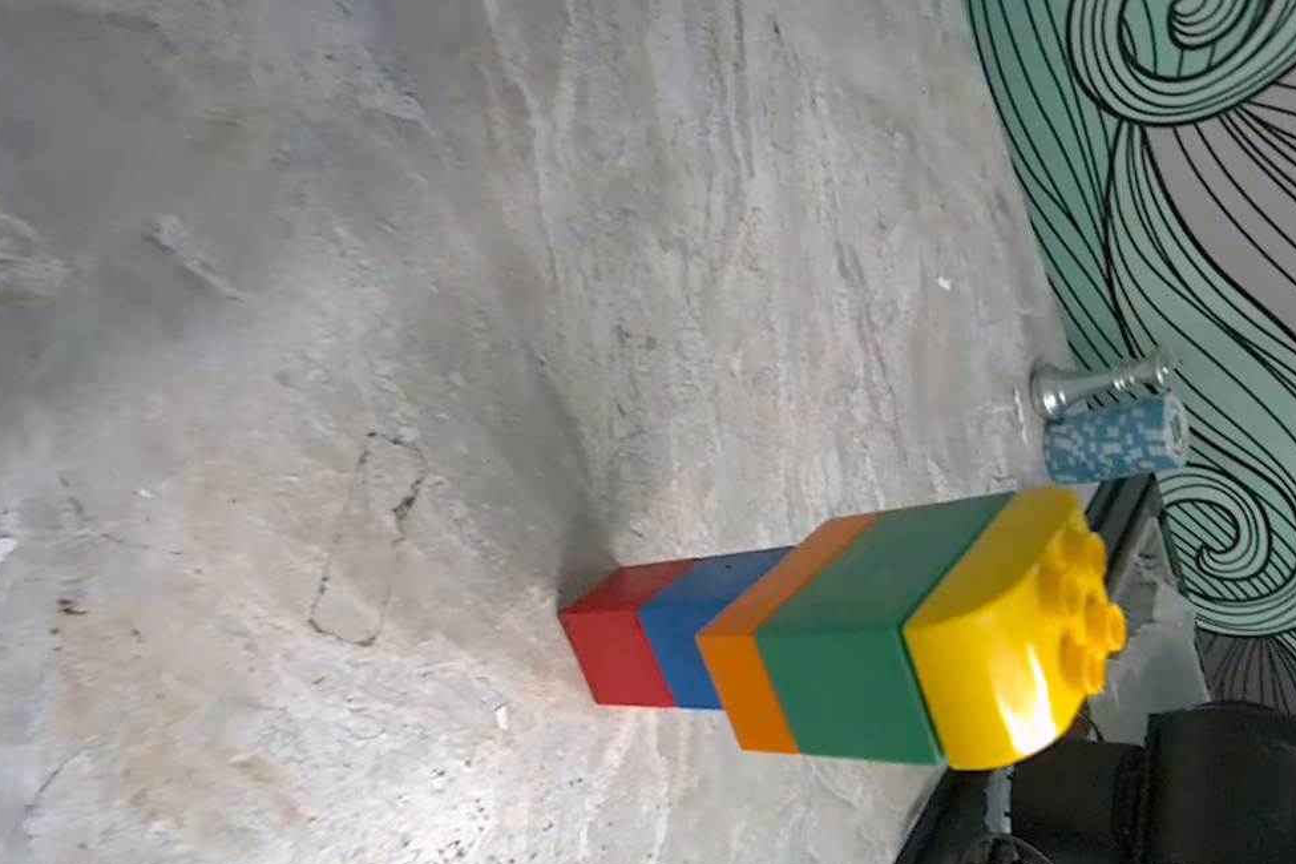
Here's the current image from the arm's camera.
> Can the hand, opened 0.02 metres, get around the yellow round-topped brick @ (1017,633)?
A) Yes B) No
B)
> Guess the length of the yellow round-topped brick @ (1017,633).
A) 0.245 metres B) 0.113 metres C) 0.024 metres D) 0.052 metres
D)
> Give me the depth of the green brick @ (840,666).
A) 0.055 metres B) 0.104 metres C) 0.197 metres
C)
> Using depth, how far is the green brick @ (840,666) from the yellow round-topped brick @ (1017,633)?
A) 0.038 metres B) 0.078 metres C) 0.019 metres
A)
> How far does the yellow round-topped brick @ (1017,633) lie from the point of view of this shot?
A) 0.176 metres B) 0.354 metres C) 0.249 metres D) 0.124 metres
A)
